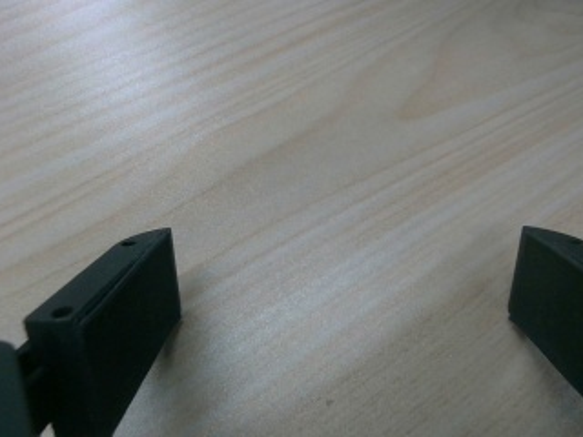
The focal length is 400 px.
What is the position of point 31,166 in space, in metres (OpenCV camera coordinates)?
(-0.082, -0.016, 0.129)

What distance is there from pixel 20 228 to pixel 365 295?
0.329ft

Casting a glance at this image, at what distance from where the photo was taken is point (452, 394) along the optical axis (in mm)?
91

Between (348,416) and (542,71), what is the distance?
0.137 metres

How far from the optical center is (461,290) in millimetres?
103

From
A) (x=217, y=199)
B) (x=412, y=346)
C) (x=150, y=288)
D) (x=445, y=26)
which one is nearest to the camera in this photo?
(x=150, y=288)

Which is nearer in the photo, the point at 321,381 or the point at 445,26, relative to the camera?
the point at 321,381

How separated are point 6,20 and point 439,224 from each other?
185 mm

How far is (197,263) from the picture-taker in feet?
0.362

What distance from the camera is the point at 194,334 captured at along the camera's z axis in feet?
0.332

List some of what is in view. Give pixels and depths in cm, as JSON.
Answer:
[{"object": "desk", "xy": [310, 137], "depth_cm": 13.0}]

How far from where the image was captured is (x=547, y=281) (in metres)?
0.075

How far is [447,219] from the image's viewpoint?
0.372 ft

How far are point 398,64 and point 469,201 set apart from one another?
6.1 centimetres

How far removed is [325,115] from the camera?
0.134 meters

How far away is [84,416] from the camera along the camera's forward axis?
0.197 feet

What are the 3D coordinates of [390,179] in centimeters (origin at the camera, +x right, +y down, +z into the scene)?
(3.1, -1.2, 12.1)

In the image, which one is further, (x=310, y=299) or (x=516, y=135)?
(x=516, y=135)
